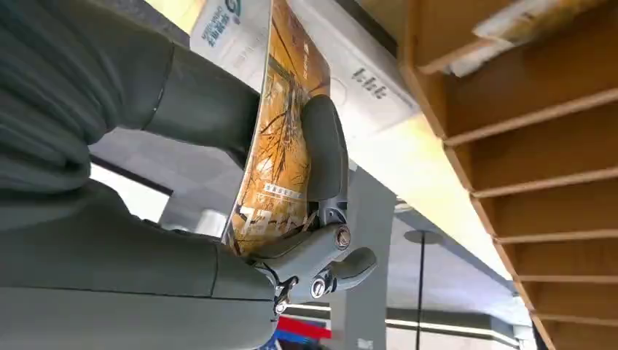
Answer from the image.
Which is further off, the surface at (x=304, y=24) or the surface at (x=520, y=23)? surface at (x=304, y=24)
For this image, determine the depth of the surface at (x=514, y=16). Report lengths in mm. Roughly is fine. 87
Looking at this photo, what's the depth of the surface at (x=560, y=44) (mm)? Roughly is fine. 103
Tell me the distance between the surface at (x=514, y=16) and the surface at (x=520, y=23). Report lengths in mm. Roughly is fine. 7
